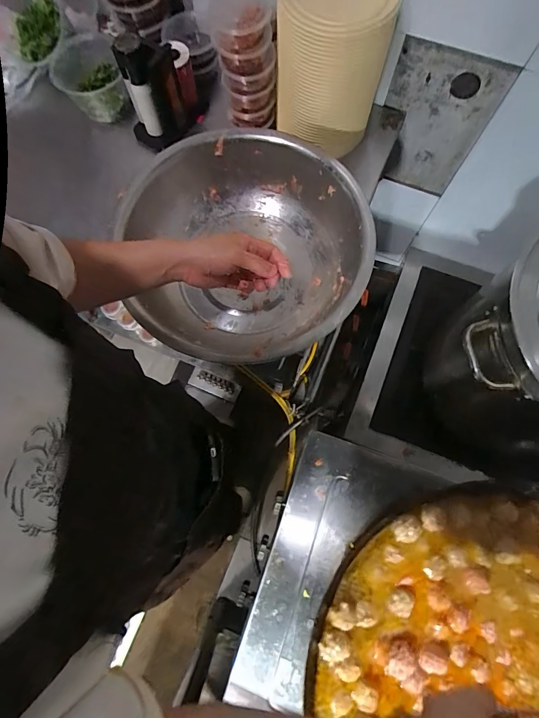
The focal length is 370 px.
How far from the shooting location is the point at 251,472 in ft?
4.016

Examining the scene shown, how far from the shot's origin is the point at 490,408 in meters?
0.821

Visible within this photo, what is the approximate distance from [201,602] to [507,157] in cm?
142.6

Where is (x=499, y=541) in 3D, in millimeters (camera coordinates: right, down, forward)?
(289, 229, 465)

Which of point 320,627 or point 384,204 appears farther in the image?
point 384,204

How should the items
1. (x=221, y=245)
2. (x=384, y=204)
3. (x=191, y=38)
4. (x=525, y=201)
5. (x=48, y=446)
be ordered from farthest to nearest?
(x=384, y=204), (x=525, y=201), (x=191, y=38), (x=221, y=245), (x=48, y=446)

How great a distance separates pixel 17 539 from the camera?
0.204 meters

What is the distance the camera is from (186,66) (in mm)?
645

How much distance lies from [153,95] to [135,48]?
0.080 m

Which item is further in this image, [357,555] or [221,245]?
[357,555]

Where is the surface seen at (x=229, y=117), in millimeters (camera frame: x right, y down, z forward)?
(-73, -437, 671)

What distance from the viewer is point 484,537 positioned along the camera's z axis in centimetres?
46.7

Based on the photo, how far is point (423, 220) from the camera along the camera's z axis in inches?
36.92

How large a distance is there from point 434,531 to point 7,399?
481 mm

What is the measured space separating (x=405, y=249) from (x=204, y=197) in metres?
0.641

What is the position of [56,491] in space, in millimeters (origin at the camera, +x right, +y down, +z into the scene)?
(-136, 84, 237)

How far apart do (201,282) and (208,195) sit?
0.900ft

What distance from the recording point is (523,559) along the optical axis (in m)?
0.463

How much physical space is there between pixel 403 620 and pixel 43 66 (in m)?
1.077

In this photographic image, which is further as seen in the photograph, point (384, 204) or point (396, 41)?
point (384, 204)

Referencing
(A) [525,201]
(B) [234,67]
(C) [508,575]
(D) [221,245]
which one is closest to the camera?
(D) [221,245]

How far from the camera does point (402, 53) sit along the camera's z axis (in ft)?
2.093

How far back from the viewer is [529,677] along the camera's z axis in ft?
1.413
